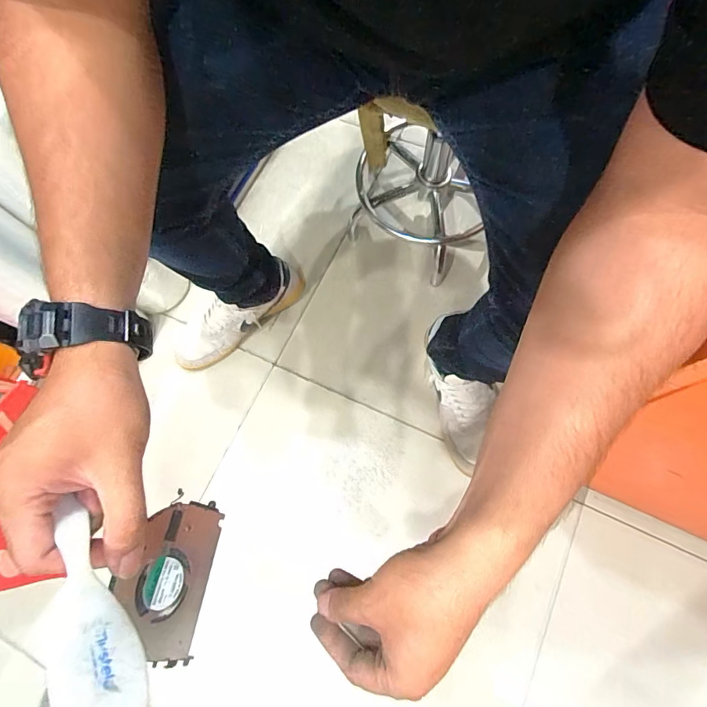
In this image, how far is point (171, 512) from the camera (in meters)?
0.28

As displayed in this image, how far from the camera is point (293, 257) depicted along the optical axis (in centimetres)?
90.8

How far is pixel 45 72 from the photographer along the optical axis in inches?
9.88

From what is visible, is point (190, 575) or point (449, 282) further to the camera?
point (449, 282)

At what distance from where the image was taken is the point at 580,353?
0.23 metres

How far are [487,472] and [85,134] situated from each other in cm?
31.4

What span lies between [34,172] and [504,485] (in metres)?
0.34

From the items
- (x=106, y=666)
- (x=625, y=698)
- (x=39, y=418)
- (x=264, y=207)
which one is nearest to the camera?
(x=106, y=666)

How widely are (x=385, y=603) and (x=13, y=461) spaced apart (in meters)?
0.21

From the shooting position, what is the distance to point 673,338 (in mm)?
216

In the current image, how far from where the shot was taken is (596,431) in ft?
0.73

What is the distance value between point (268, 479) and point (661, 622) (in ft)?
2.25

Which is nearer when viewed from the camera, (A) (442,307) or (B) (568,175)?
(B) (568,175)

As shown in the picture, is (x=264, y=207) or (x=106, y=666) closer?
(x=106, y=666)

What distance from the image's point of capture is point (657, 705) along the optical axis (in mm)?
647

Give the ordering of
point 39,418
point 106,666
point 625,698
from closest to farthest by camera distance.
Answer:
point 106,666, point 39,418, point 625,698

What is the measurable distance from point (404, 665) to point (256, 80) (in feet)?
1.53

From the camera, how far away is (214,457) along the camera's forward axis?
30.52 inches

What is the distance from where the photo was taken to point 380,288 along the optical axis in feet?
2.88

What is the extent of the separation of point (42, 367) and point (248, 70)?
0.998 ft

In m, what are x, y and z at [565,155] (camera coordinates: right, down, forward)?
(0.156, -0.146, 0.313)

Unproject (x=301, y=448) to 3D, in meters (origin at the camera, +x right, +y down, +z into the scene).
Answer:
(-0.096, 0.174, 0.779)

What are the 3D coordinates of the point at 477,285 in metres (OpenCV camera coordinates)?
(0.252, -0.139, 0.866)
